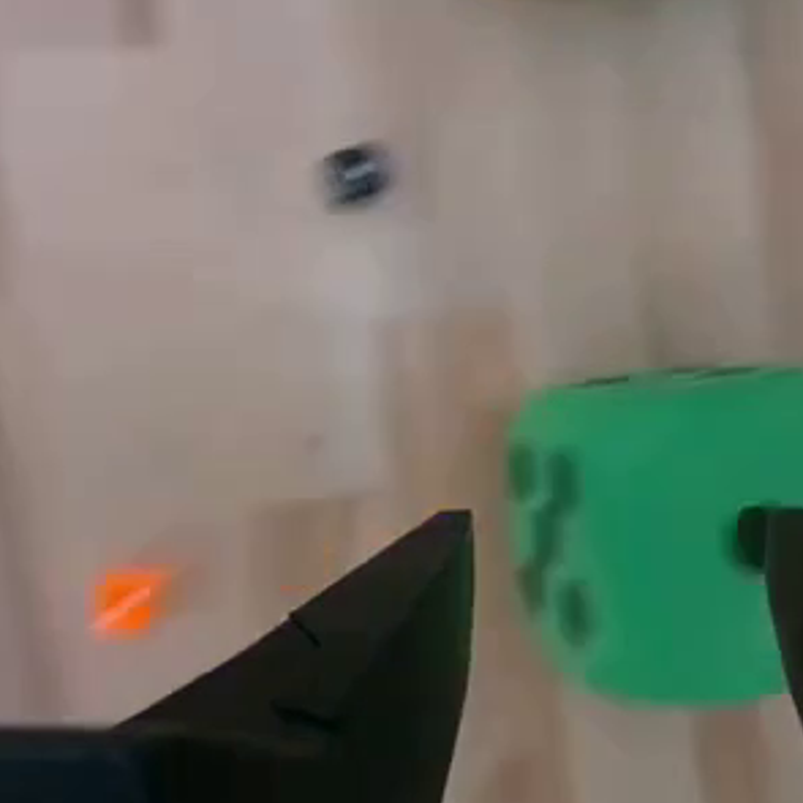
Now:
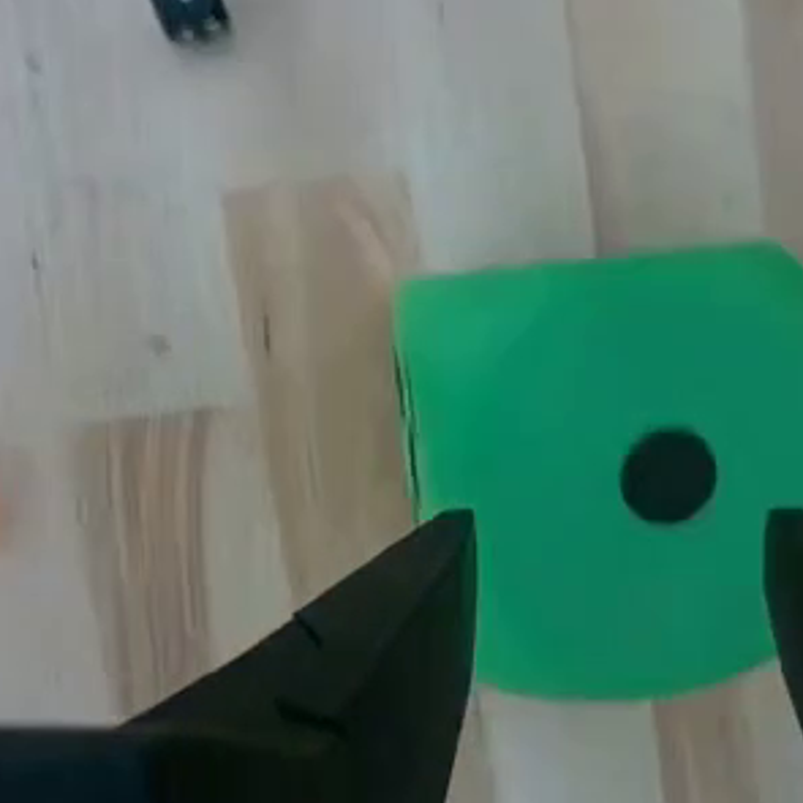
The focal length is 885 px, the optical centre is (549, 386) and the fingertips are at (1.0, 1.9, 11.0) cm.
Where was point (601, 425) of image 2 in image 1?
[701, 501]
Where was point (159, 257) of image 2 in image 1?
[322, 373]
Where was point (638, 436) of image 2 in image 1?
[732, 510]
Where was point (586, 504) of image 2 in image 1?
[696, 559]
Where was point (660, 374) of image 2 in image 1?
[734, 461]
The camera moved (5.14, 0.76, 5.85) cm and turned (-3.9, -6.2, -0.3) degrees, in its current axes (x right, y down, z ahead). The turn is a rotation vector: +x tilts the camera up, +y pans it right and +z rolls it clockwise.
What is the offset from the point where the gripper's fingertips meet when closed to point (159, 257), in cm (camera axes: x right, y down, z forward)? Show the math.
Match in image 1: (322, 373)
Lens distortion: small
Without the rotation = (322, 373) rotated by (3.9, 6.2, 0.3) degrees = (421, 313)
Shift in x = 421 - 159 = 262 px
Pixels from centre = 421 - 549 = -128 px
Depth = (focal length * move right - pixels from centre * move ahead) / shift = (885 * 5.14 - (-128) * 5.85) / 262 = (4548.9 - (-748.8)) / 262 = 5297.7 / 262 = 20.2 cm
Right of the camera = (x - centre x) * depth / focal length = (159 - 549) * 20.2 / 885 = -8.9 cm
Down from the camera = (y - centre y) * depth / focal length = (257 - 386) * 20.2 / 885 = -2.9 cm
From the fingertips = (right, down, depth) - fingertips = (-8.9, -2.9, 20.2) - (1.0, 1.9, 11.0) = (-9.9, -4.8, 9.2) cm
Between the fingers? no
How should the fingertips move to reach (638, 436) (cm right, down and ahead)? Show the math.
Match in image 1: (732, 510)
Lens distortion: small
Without the rotation = (732, 510) rotated by (3.9, 6.2, 0.3) degrees = (832, 453)
Shift in x = 832 - 638 = 194 px
Pixels from centre = 832 - 549 = 283 px
Depth = (focal length * move right - pixels from centre * move ahead) / shift = (885 * 5.14 - 283 * 5.85) / 194 = (4548.9 - 1655.55) / 194 = 2893.35 / 194 = 14.9 cm
Right of the camera = (x - centre x) * depth / focal length = (638 - 549) * 14.9 / 885 = 1.5 cm
Down from the camera = (y - centre y) * depth / focal length = (436 - 386) * 14.9 / 885 = 0.8 cm
From the fingertips = (right, down, depth) - fingertips = (1.5, 0.8, 14.9) - (1.0, 1.9, 11.0) = (0.5, -1.1, 3.9) cm
Between the fingers? no
